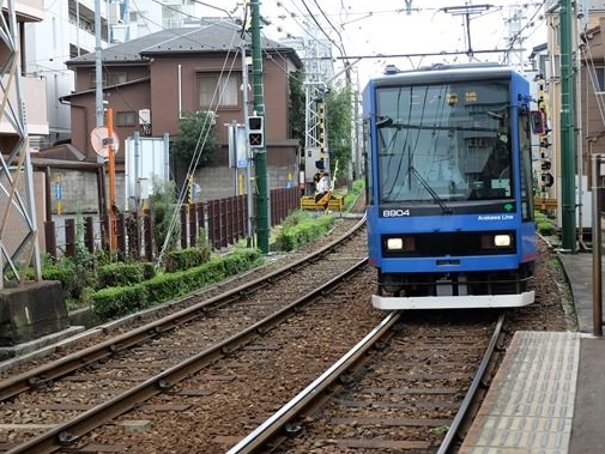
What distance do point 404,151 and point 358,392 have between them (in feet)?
16.1

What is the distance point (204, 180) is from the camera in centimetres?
4613

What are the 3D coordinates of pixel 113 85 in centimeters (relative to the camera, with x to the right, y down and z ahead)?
(-953, -712, 4673)

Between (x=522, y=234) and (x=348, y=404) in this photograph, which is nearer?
(x=348, y=404)

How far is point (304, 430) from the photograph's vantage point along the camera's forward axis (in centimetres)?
756

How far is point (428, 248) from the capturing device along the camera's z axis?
1282 centimetres

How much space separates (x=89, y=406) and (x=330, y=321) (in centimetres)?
579

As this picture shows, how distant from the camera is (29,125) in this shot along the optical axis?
926 inches

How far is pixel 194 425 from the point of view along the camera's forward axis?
25.9ft

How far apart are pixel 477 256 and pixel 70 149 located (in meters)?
33.5

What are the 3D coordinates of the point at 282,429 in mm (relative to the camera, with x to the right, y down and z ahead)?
(-160, 1586, 7346)

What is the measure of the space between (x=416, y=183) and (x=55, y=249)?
6.97 meters

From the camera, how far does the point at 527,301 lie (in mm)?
12903

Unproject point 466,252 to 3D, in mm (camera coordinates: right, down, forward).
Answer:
(2209, 339, 12727)

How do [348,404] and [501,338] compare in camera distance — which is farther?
[501,338]

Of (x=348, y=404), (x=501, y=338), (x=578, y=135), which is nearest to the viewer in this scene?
(x=348, y=404)

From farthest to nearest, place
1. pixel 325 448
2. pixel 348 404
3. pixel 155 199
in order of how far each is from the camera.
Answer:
pixel 155 199, pixel 348 404, pixel 325 448

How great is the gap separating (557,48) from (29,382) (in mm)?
28400

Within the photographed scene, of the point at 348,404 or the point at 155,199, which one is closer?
the point at 348,404

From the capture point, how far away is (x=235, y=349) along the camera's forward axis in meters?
11.7

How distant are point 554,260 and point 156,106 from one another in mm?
28264

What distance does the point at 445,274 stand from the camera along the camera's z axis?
13.0m

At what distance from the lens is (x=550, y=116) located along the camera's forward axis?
3470 centimetres
